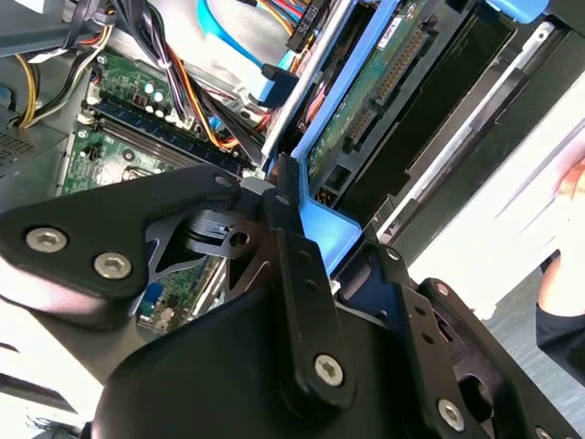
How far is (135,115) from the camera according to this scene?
313 mm

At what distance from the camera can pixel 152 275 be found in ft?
0.31

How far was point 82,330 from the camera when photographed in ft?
0.21

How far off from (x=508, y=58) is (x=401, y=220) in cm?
9.1

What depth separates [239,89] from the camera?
0.876 feet

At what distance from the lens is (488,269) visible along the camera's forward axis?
0.43 metres

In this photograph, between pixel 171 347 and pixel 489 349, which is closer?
pixel 171 347

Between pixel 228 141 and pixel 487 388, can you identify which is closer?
pixel 487 388

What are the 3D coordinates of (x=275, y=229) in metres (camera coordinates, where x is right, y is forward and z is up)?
(-0.004, 0.098, -0.003)

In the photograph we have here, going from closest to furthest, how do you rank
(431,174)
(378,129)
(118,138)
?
(378,129), (431,174), (118,138)

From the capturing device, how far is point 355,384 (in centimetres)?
6.4

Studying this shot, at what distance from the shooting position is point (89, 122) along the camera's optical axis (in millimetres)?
310

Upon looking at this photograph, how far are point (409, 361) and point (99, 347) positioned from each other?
6.0 cm

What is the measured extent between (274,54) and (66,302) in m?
0.30

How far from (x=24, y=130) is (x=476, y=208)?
450 mm

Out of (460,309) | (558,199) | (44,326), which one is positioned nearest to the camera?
(44,326)

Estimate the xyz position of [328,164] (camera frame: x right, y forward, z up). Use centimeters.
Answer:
(1.4, 13.8, 2.0)

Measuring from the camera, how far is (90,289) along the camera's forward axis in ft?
0.20

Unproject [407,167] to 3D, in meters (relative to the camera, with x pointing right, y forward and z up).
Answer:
(0.044, 0.137, 0.019)

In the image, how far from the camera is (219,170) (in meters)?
0.11

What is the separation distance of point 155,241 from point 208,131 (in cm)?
21.3

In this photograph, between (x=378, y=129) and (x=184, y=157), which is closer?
(x=378, y=129)

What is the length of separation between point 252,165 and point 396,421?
0.970ft
